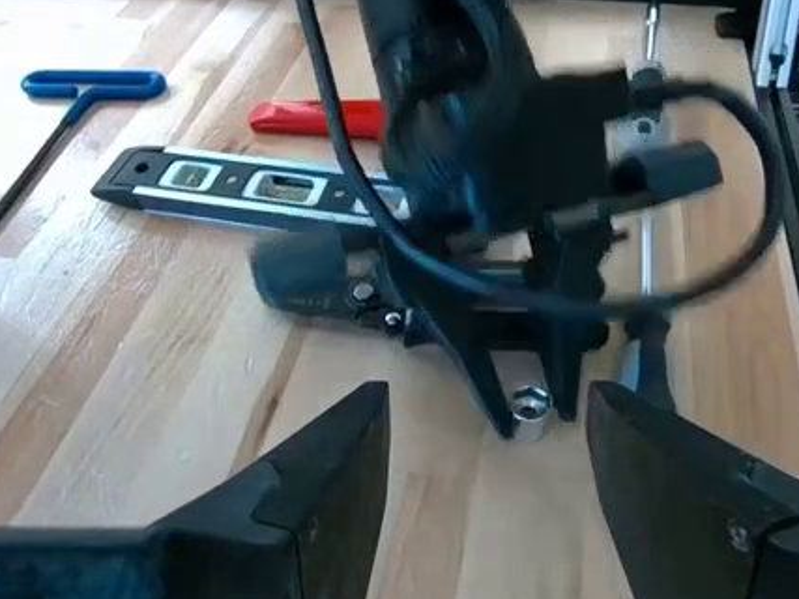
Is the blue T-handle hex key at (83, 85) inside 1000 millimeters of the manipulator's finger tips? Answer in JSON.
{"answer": true}

